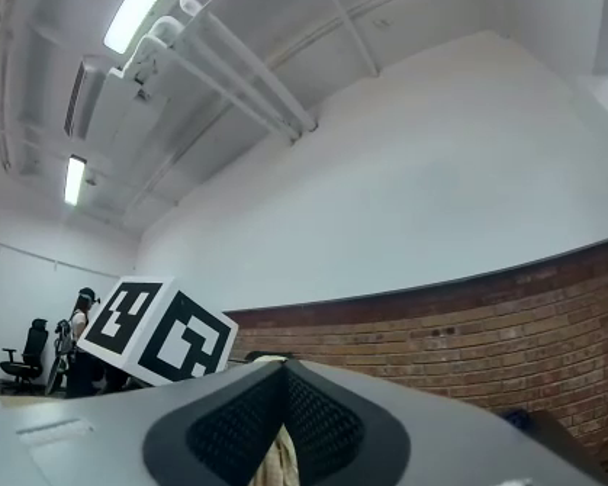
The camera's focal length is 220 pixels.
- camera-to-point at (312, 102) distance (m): 1.8
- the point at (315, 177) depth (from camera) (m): 1.6
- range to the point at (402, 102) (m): 1.3
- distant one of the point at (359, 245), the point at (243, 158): point at (243, 158)
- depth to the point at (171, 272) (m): 2.4
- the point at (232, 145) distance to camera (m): 2.2
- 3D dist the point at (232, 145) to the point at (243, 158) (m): 0.2
